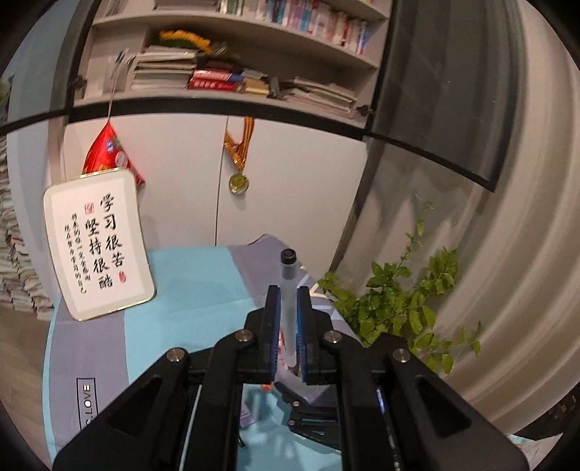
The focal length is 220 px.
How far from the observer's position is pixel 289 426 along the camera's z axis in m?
0.17

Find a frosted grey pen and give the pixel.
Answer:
(289,300)

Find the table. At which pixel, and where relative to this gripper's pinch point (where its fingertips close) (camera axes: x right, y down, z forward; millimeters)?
[203,275], offset (-185, 46, 308)

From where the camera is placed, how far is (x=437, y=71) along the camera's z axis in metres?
0.48

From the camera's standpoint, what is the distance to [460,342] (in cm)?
48.9

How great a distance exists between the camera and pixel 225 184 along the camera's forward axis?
0.64 metres

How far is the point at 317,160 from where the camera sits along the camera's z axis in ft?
2.37

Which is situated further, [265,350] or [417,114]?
[417,114]

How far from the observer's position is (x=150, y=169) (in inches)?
20.07

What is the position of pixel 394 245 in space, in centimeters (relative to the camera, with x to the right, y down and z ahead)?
(39.7, 3.2, 78.8)

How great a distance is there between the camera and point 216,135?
547mm

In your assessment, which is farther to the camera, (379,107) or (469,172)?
(379,107)

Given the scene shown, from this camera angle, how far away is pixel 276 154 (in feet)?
2.14

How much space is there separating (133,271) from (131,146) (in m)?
0.36

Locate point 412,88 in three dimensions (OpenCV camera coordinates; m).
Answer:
(0.445, -0.545, 0.592)

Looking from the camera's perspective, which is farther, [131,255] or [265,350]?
[131,255]

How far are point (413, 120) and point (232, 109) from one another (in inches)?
24.21

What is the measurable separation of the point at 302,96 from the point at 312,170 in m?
0.29

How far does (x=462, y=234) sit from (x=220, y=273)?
0.74 metres
